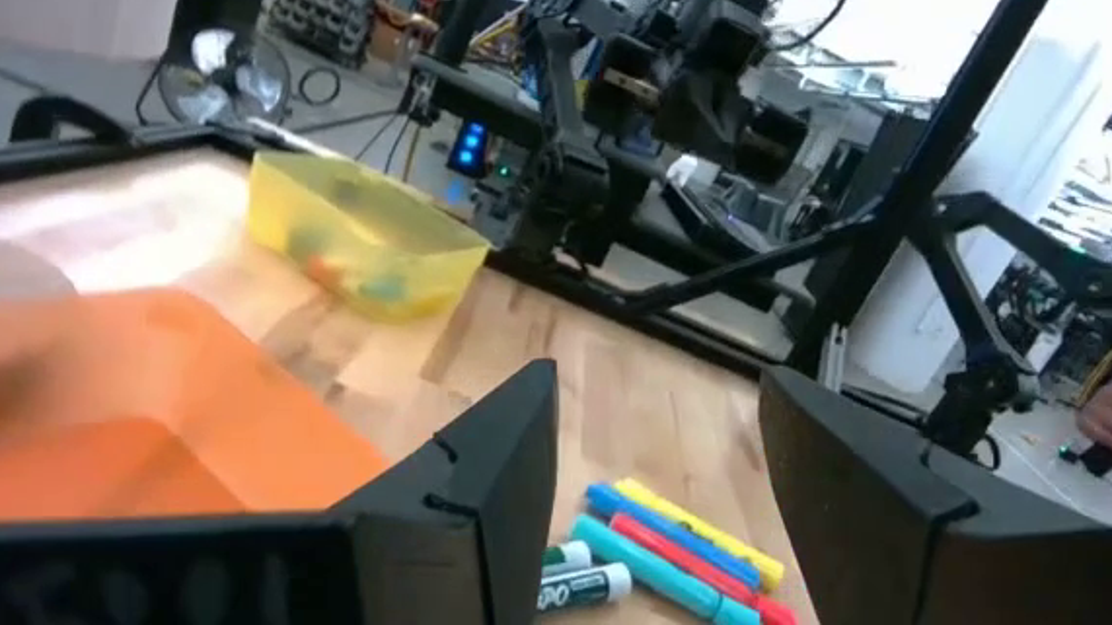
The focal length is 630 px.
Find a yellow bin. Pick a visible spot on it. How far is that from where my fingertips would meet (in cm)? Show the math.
Where the fingertips would meet: at (667, 390), depth ≈ 11.0 cm
Yellow bin: at (423, 263), depth ≈ 49.4 cm
Ahead = object depth - fingertip depth = 49.4 - 11.0 = 38.4 cm
Right of the fingertips ≈ -15.6 cm
Down from the fingertips ≈ -3.2 cm
Total distance = √(ahead² + right² + down²) = √(38.4² + (-15.6)² + (-3.2)²) = 41.6 cm
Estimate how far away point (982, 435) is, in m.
0.807
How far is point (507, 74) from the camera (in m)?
1.149
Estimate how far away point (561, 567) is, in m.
0.327
